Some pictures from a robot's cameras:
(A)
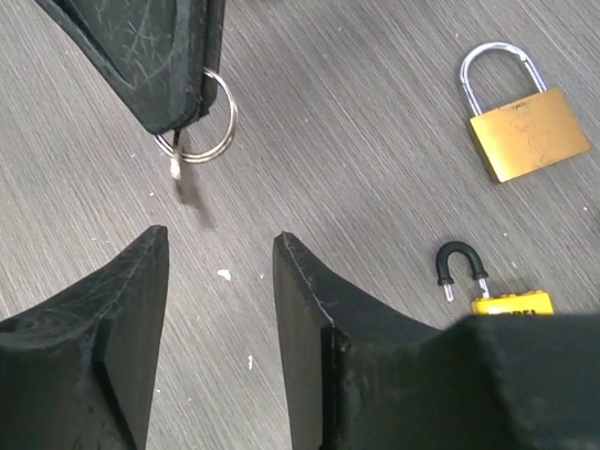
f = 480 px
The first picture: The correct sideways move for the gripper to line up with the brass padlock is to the right.
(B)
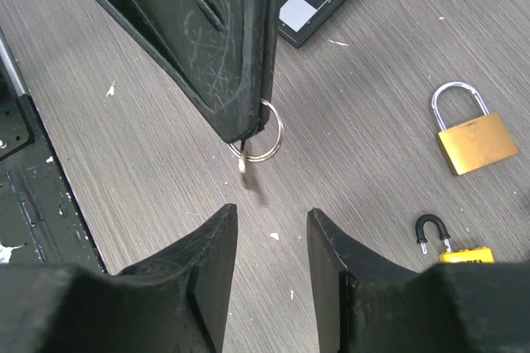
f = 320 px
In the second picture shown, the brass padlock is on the right.
